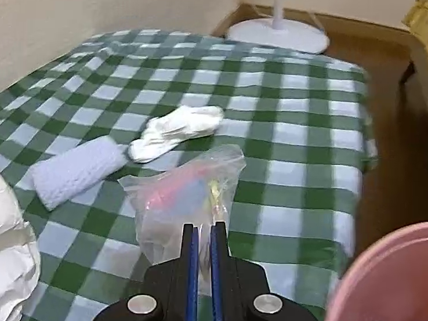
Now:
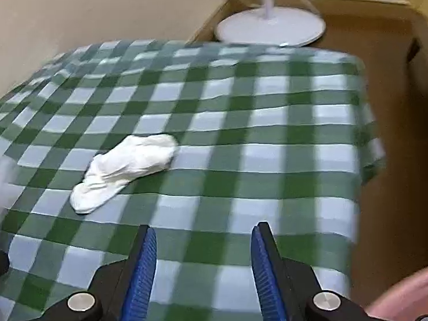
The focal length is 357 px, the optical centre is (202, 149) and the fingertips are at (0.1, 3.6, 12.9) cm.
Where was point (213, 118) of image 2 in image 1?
[248, 101]
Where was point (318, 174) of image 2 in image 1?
[335, 149]
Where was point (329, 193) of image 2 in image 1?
[343, 162]
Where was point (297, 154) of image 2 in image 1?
[318, 134]
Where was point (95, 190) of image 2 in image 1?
[153, 145]
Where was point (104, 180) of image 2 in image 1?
[162, 137]
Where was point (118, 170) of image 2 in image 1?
[175, 130]
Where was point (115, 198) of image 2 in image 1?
[170, 153]
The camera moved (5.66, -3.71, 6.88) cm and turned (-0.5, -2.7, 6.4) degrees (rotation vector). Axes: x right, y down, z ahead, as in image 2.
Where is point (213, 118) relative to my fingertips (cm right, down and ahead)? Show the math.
In image 1: (248, 101)
Lens distortion: small
Without the rotation = (248, 101) rotated by (0.5, 2.7, -6.4) degrees = (259, 92)
Shift in x = 259 - 213 = 46 px
Pixels from centre = 259 - 202 = 57 px
Depth = (focal length * move right - pixels from centre * move ahead) / shift = (357 * 5.66 - 57 * 6.88) / 46 = (2020.62 - 392.16) / 46 = 1628.46 / 46 = 35.4 cm
Right of the camera = (x - centre x) * depth / focal length = (213 - 202) * 35.4 / 357 = 1.1 cm
Down from the camera = (y - centre y) * depth / focal length = (118 - 149) * 35.4 / 357 = -3.1 cm
From the fingertips = (right, down, depth) - fingertips = (1.1, -3.1, 35.4) - (0.1, 3.6, 12.9) = (1.0, -6.7, 22.5) cm
Is that point where the fingertips would close? no
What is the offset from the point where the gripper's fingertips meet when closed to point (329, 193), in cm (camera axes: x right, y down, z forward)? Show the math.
In image 1: (343, 162)
Lens distortion: small
Without the rotation = (343, 162) rotated by (0.5, 2.7, -6.4) degrees = (363, 142)
Shift in y = 142 - 193 = -51 px
Pixels from centre = 142 - 149 = -7 px
Depth = (focal length * move down - pixels from centre * move ahead) / shift = (357 * (-3.71) - (-7) * 6.88) / (-51) = (-1324.47 - (-48.16)) / (-51) = -1276.31 / (-51) = 25.0 cm
Right of the camera: about 9.3 cm
Down from the camera: about 3.2 cm
From the fingertips = (right, down, depth) - fingertips = (9.3, 3.2, 25.0) - (0.1, 3.6, 12.9) = (9.2, -0.4, 12.1) cm
Is that point where the fingertips would close? no
